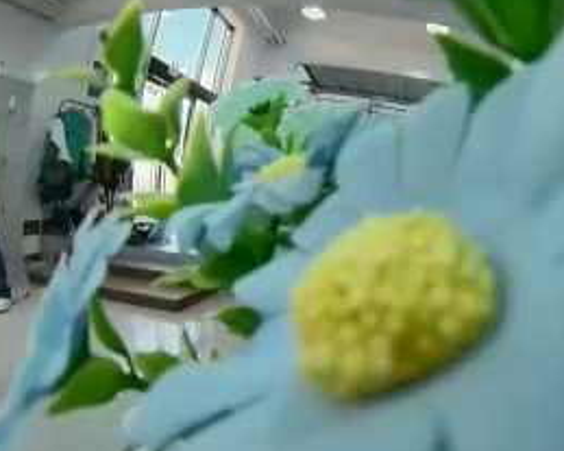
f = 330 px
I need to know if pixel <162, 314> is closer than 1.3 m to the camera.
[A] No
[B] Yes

[A] No

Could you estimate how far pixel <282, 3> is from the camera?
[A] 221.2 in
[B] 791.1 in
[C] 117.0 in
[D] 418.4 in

[C] 117.0 in

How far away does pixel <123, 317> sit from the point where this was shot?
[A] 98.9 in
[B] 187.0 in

[A] 98.9 in

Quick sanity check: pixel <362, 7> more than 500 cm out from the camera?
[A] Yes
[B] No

[B] No

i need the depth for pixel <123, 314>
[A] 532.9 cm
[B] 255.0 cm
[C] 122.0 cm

[B] 255.0 cm

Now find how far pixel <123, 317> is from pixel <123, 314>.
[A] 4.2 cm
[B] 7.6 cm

[A] 4.2 cm

